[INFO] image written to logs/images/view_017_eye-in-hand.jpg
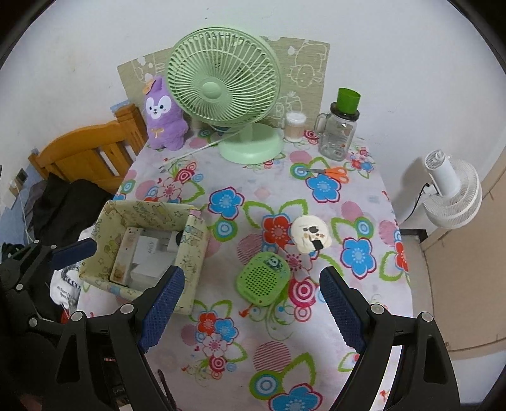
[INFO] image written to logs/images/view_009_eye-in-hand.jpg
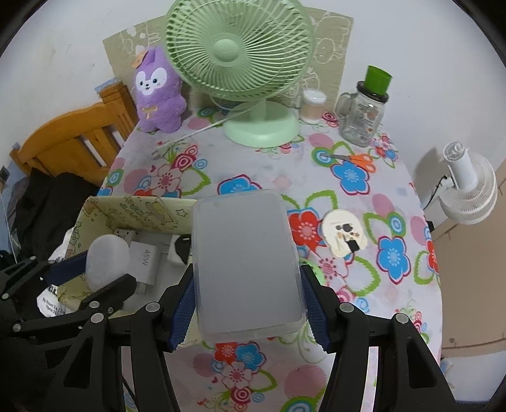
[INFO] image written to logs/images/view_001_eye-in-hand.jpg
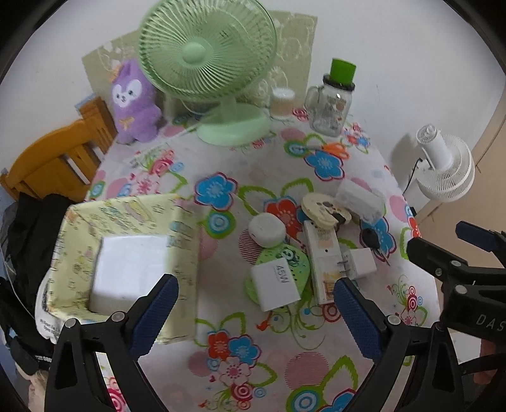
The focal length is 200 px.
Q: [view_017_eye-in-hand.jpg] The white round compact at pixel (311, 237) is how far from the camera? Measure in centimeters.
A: 34 cm
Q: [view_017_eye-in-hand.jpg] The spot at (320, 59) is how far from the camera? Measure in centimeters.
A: 35 cm
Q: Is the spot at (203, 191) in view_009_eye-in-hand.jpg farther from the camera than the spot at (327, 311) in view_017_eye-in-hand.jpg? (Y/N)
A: Y
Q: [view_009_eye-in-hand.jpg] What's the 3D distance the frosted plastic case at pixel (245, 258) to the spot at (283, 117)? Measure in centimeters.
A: 39 cm
